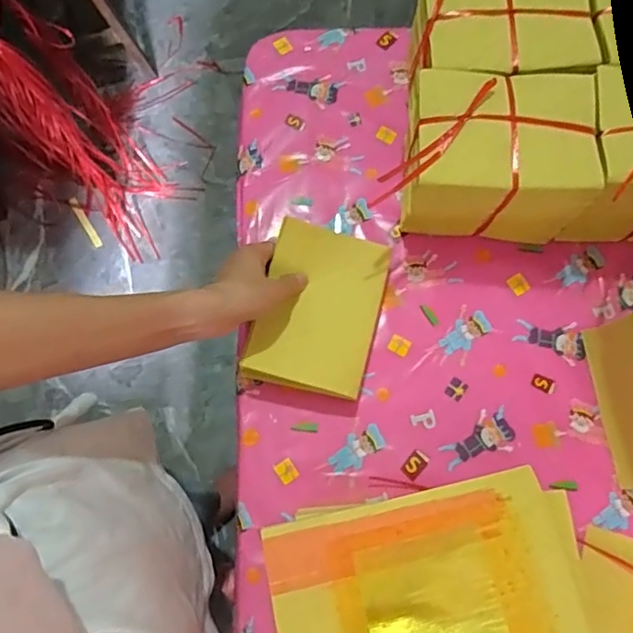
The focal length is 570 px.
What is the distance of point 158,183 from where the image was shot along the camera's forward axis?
1455 mm

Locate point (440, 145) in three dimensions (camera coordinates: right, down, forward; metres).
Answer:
(0.111, -0.153, 0.510)

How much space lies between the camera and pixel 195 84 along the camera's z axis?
1528mm

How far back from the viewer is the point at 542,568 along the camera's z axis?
452 millimetres

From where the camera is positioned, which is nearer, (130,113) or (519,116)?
(519,116)

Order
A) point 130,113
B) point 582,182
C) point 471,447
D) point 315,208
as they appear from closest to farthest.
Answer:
point 582,182, point 471,447, point 315,208, point 130,113

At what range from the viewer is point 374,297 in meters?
0.574

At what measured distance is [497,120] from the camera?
51.2 centimetres

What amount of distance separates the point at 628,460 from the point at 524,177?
281 mm

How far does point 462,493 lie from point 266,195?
1.236ft

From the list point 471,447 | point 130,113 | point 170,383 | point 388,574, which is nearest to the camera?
point 388,574

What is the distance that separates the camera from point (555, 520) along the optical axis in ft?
1.547

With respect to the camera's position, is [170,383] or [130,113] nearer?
[170,383]

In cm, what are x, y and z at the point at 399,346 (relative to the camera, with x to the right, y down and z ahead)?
(8.6, 3.1, 59.2)

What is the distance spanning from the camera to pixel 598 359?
1.820 ft

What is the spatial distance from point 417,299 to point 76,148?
943mm

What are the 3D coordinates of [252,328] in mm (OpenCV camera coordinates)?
(-62, 11, 548)

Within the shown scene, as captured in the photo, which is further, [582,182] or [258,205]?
[258,205]

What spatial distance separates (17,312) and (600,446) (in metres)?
0.532

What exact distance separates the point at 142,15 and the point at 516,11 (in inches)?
52.35

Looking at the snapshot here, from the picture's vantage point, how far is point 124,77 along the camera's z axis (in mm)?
1520

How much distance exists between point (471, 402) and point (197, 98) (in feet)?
4.028

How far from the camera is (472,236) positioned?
0.617 metres
